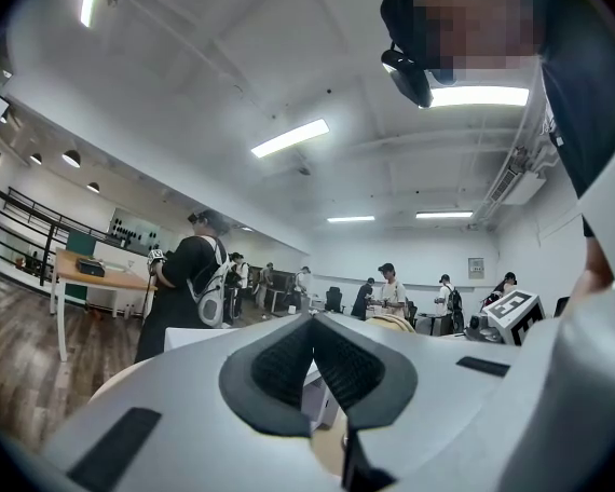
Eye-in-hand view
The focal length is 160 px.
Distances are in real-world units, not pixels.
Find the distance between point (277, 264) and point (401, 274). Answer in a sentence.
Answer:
They're about 4.35 m apart.
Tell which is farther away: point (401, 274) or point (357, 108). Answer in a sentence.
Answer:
Point (401, 274) is further away.
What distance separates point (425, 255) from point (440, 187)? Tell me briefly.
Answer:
Roughly 1.97 m.
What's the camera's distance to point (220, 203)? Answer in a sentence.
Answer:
It's 3.00 m away.
